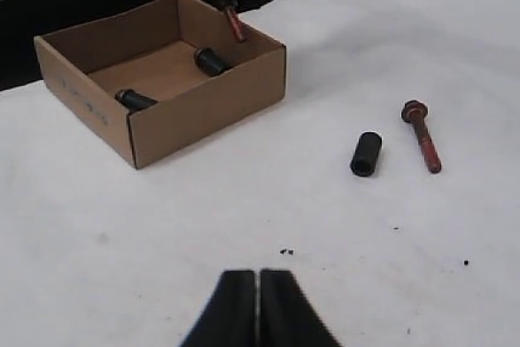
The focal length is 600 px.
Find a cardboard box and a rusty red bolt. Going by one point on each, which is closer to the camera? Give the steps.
Cardboard box: pixel (142, 49), depth ≈ 56.2 cm
Rusty red bolt: pixel (413, 113), depth ≈ 46.4 cm
Compare the depths: 46.4 < 56.2
Closer: rusty red bolt
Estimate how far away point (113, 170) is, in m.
0.43
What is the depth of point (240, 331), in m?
0.09
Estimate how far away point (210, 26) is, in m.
0.54
